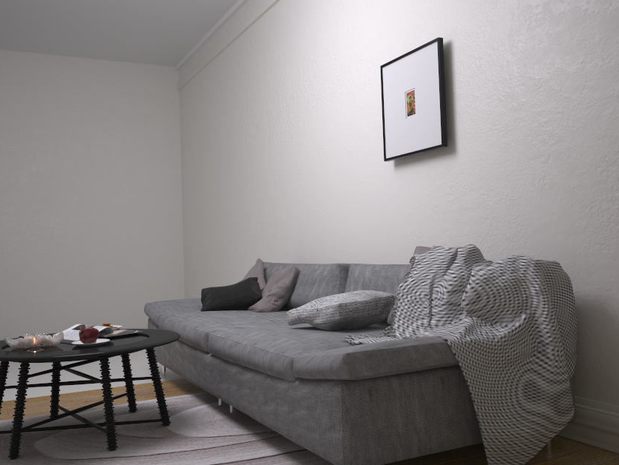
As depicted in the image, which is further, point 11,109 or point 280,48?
point 11,109

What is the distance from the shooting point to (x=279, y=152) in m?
5.47

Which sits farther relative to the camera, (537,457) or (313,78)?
(313,78)

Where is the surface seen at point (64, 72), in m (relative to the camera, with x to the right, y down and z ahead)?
(-2.85, -1.87, 7.74)

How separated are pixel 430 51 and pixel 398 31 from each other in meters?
0.47

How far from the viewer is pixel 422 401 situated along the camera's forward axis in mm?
2279

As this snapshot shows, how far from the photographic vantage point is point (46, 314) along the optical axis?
24.8ft

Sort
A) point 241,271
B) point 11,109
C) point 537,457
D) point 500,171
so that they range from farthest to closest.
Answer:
1. point 11,109
2. point 241,271
3. point 500,171
4. point 537,457

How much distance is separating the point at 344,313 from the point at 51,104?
5.95 meters

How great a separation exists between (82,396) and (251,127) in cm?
293

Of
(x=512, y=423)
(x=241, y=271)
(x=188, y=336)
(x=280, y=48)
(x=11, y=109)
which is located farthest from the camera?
(x=11, y=109)

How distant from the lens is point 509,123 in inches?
119

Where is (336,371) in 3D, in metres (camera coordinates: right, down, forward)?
(0.09, 0.45, 2.14)

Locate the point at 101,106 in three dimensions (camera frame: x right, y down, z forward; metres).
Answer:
(-2.48, -1.50, 7.90)

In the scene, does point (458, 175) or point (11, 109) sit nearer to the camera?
point (458, 175)

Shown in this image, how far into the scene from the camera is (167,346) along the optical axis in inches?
167

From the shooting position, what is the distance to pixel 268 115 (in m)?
5.68

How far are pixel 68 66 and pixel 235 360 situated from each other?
19.4 ft

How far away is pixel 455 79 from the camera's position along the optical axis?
3372mm

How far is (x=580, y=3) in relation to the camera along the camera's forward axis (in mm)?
2638

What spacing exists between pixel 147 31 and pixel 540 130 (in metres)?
5.22

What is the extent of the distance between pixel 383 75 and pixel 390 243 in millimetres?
1008

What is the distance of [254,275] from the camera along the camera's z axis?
4744 mm
